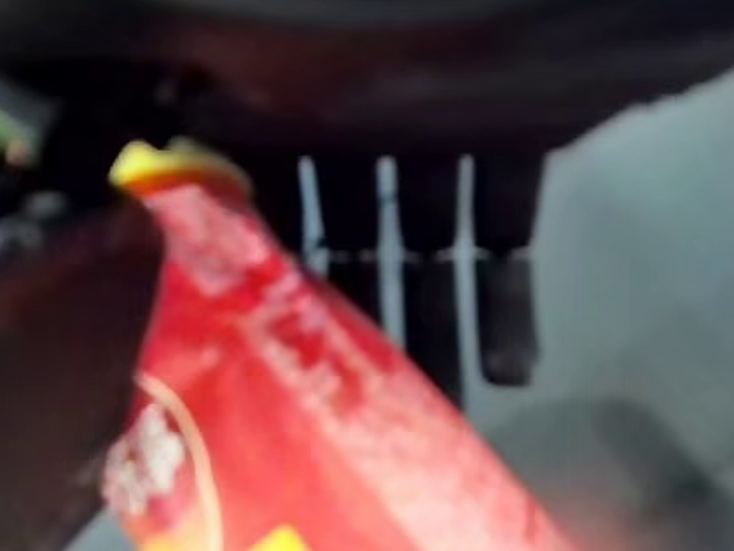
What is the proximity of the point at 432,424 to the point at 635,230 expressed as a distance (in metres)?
0.22

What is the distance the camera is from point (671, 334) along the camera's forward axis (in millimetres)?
255

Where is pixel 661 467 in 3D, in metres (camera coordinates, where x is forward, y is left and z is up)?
(0.252, -0.146, -0.096)

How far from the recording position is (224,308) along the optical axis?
3.07 inches

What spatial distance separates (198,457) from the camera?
0.08 meters

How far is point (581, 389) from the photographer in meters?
0.27

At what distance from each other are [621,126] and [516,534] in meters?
0.24

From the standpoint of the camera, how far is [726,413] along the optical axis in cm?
24.7

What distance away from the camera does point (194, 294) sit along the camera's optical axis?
0.253 feet

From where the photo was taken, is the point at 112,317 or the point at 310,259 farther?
the point at 310,259

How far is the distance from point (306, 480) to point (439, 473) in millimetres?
19

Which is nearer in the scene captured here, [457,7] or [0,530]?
[457,7]

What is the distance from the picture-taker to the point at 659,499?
0.24 metres

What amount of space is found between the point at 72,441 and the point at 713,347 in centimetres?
27.4

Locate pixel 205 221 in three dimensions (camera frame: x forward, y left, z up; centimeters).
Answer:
(7.9, 2.3, 0.8)

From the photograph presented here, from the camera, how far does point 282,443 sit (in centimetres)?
7.7
